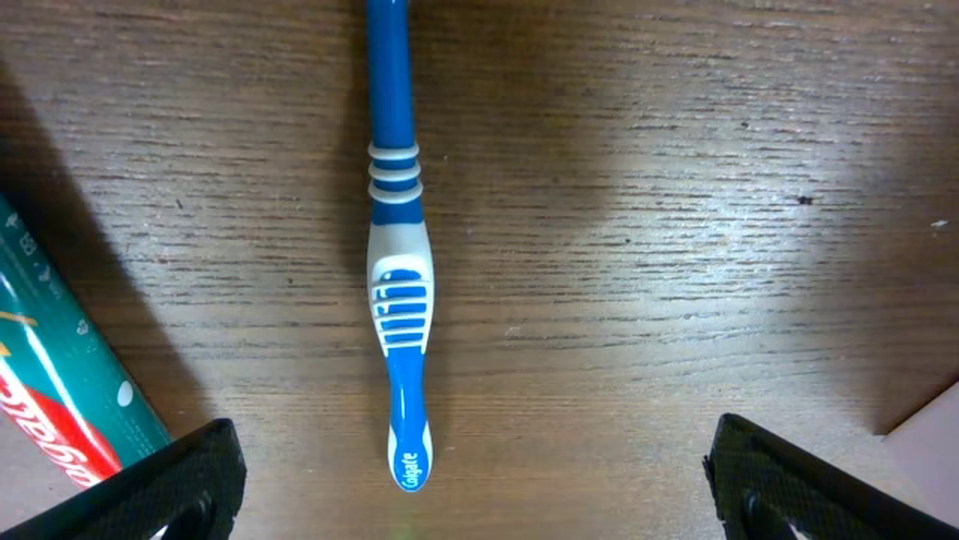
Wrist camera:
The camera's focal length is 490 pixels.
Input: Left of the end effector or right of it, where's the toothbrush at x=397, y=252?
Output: Left
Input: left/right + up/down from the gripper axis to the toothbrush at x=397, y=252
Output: 1.4 centimeters to the left, then 3.7 centimeters up
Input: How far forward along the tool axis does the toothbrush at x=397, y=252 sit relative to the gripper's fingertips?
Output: 0.9 centimeters
